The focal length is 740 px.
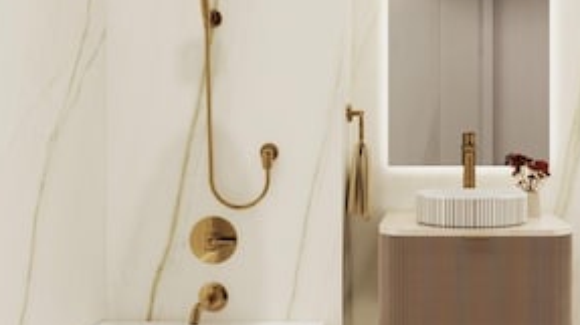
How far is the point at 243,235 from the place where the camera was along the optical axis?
2171 millimetres

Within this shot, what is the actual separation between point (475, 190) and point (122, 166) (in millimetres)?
1011

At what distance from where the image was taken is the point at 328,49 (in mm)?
2111

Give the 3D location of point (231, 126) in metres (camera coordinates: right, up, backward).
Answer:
(-0.16, 0.10, -2.18)

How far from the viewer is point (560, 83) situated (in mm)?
2237

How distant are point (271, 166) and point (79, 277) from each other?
57 centimetres

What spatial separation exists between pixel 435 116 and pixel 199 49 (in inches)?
29.5

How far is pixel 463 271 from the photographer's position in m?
1.81

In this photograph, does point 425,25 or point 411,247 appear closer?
point 411,247

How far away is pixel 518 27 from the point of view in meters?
2.26

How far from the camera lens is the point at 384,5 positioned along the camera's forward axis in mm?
2352

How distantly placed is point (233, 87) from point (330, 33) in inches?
12.5

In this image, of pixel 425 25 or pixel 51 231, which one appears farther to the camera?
pixel 425 25

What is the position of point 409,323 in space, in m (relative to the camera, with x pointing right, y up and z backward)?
(0.30, -0.40, -1.84)

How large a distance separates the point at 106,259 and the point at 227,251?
0.36m

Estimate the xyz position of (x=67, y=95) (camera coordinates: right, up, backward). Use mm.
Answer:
(-557, 173, -2045)

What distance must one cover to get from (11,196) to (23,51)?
332 mm

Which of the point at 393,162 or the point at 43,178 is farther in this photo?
the point at 393,162

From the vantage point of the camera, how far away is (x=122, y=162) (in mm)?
2250

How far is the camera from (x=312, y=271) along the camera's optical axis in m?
2.12

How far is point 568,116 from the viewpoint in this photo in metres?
2.23
